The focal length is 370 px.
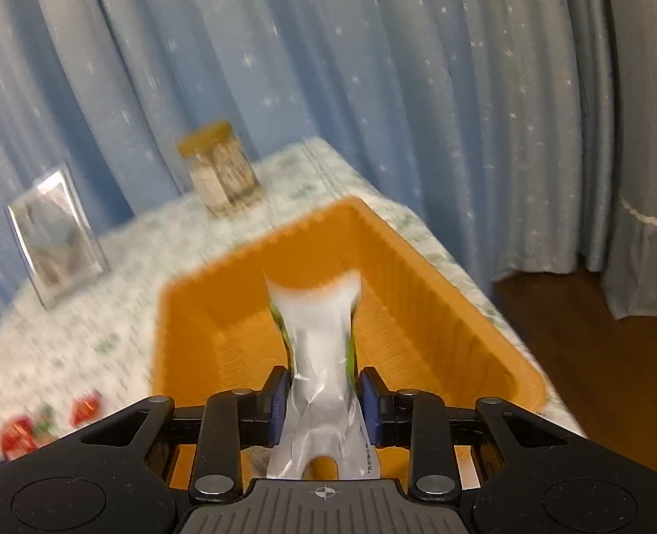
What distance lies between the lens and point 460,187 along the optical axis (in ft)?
3.025

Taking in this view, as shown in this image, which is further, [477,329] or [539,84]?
[539,84]

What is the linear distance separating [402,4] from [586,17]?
56.7cm

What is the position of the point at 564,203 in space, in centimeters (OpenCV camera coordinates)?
(77.2, -21.6, 105.8)

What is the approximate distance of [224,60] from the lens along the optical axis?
70.7 cm

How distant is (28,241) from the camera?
0.541 meters

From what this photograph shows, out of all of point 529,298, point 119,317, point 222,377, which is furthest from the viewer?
point 529,298

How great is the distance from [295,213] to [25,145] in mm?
735

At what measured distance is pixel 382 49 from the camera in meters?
0.792

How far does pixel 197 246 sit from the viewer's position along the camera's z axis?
21.47 inches

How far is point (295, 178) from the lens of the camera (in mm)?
616

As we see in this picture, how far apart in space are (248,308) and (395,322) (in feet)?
0.485

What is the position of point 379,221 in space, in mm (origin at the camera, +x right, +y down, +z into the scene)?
(43, -38, 315)

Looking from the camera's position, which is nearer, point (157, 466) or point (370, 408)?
point (157, 466)

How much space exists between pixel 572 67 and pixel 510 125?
27.6 centimetres

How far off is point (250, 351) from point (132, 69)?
0.677m

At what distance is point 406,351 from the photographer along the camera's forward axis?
0.923 feet

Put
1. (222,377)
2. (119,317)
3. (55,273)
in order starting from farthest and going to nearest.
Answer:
(55,273) > (119,317) > (222,377)

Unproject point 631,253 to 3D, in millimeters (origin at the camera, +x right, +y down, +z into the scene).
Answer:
(941, -56, 903)

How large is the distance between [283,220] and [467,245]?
2.240ft

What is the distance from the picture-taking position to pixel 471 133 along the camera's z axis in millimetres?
911

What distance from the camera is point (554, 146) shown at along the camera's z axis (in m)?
0.970
